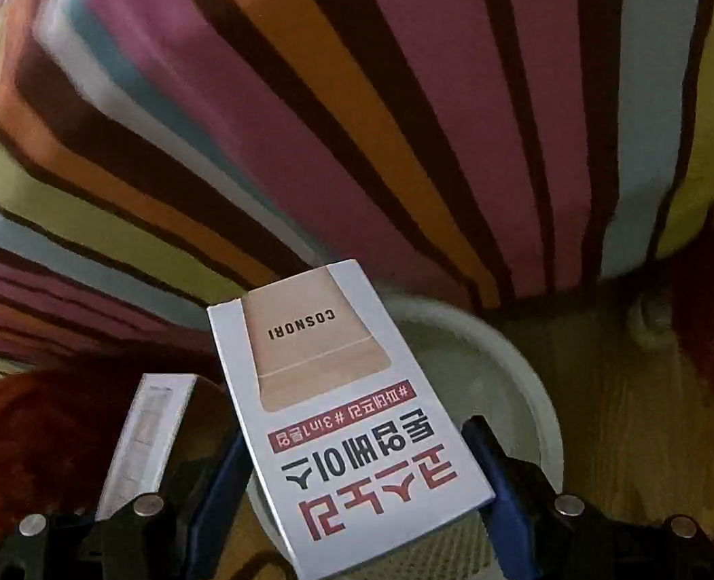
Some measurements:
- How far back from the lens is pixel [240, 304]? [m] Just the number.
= 0.112
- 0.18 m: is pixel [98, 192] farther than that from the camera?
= nope
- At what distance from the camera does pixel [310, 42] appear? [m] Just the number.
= 0.093
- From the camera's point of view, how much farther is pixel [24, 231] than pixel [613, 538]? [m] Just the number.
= 0.087
